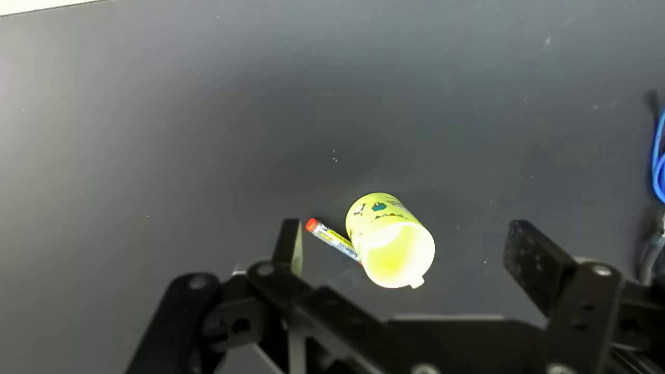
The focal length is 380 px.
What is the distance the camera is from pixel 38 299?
0.468 m

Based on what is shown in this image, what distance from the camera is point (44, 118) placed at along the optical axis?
0.399 m

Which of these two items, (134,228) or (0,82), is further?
(134,228)

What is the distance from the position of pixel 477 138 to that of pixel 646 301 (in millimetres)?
428

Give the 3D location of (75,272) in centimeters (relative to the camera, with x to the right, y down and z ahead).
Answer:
(-31.6, 10.2, 46.5)

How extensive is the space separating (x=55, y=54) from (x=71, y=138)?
86 millimetres

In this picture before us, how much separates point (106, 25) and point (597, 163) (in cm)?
66.2

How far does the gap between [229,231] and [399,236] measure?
221mm

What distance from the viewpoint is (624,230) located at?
2.086ft

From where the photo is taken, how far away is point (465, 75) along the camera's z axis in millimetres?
479

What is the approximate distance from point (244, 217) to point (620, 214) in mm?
594

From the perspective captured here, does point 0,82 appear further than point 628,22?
No

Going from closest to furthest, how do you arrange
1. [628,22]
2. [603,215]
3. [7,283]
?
[7,283]
[628,22]
[603,215]

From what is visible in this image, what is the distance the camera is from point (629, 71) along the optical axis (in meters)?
0.527

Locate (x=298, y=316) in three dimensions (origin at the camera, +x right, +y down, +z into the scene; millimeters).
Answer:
(-9, 30, 91)

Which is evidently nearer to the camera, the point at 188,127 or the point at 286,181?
the point at 188,127

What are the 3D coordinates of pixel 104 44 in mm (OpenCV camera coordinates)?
(-233, -146, 386)

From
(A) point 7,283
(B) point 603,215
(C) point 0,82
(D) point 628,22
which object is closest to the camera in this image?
(C) point 0,82

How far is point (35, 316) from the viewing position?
1.556 ft

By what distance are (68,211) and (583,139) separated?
26.85 inches

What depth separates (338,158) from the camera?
0.483m

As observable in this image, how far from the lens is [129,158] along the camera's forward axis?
431 mm

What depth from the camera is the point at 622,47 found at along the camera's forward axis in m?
0.511
